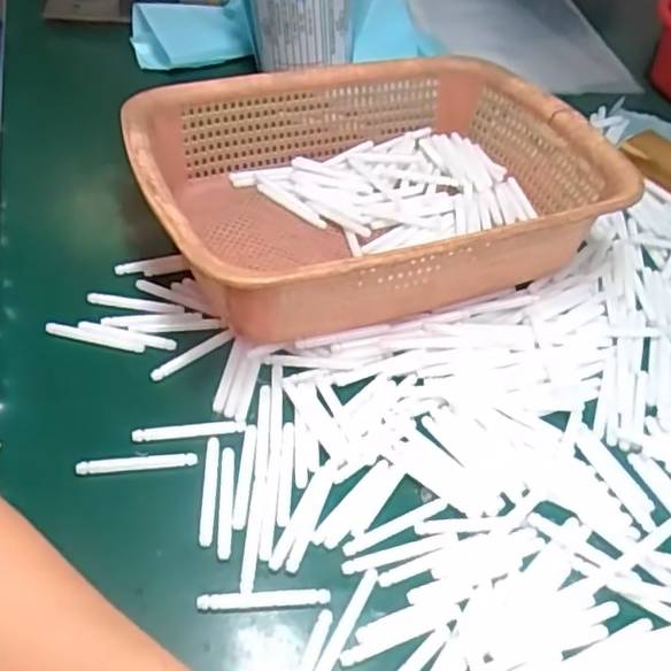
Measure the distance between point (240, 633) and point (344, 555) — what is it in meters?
0.058

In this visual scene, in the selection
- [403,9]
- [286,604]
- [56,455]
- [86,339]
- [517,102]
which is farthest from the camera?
[403,9]

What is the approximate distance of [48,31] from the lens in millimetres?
639

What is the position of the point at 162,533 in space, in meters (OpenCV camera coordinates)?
(-0.081, 0.093, 0.327)

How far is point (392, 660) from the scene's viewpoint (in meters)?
0.296

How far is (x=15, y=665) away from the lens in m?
0.229

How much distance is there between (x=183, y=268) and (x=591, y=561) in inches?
11.39

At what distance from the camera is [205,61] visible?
2.024ft

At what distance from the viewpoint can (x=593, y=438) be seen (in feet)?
1.247

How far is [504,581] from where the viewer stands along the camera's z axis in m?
0.321

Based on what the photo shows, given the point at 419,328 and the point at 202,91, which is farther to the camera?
the point at 202,91

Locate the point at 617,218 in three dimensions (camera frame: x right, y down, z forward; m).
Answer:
(0.205, -0.085, 0.505)

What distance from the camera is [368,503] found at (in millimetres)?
343

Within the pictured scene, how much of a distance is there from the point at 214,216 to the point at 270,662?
28.8 cm

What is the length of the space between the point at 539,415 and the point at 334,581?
150 mm

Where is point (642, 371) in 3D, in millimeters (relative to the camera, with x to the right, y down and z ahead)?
(184, 22, 416)

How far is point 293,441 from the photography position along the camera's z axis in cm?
36.5

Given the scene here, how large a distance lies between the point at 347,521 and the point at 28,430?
6.72 inches

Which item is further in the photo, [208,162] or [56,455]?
[208,162]

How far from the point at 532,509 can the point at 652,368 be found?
0.139m

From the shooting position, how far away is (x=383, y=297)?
38.8cm

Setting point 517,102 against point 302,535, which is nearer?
point 302,535

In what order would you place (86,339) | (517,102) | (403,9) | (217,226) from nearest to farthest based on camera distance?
(86,339)
(217,226)
(517,102)
(403,9)
